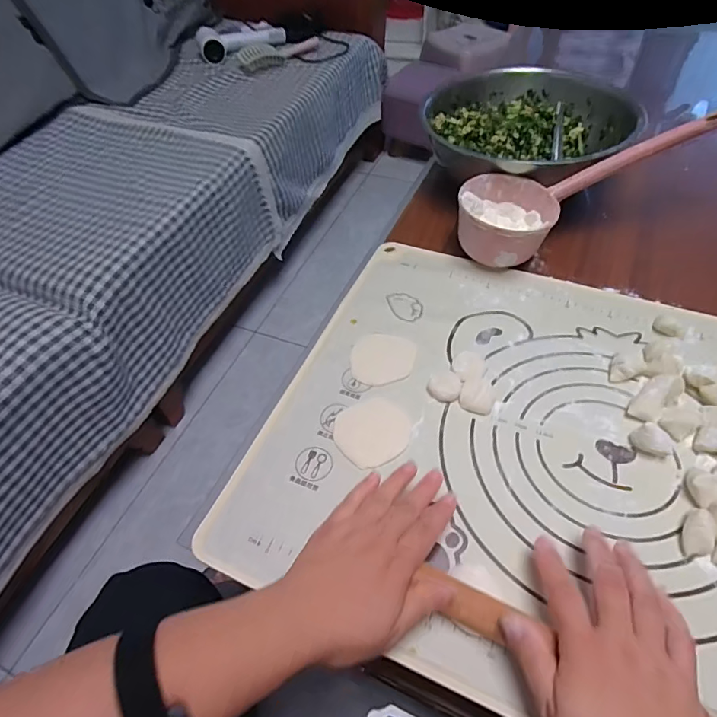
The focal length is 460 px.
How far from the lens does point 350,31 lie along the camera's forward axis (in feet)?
4.533

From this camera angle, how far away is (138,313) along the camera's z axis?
0.825 metres

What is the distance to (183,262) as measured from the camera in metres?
0.900

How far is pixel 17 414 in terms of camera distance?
0.661 m

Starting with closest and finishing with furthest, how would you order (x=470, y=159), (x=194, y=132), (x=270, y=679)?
(x=270, y=679) → (x=470, y=159) → (x=194, y=132)

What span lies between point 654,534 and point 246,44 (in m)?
1.472

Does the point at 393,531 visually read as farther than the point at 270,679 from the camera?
Yes

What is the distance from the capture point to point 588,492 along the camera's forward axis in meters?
0.408

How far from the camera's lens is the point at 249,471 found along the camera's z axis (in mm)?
439

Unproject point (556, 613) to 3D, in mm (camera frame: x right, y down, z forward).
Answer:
(134, 173, 314)

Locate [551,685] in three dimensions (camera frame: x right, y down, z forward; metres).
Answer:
(0.119, 0.201, 0.286)

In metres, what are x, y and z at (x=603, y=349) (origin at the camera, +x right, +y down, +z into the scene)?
(0.267, -0.010, 0.505)

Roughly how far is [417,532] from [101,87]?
1342 millimetres

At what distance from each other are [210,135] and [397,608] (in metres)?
1.045

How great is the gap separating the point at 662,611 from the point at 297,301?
1.129 metres

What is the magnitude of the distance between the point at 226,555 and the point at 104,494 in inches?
27.27

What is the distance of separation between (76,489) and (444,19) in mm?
2260

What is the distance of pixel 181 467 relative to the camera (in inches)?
39.48

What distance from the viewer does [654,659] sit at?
0.286m

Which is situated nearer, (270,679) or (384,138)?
(270,679)

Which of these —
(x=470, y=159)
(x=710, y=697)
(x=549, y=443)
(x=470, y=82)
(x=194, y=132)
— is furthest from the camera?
(x=194, y=132)

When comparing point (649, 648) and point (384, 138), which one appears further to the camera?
point (384, 138)

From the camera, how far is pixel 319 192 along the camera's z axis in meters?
1.341
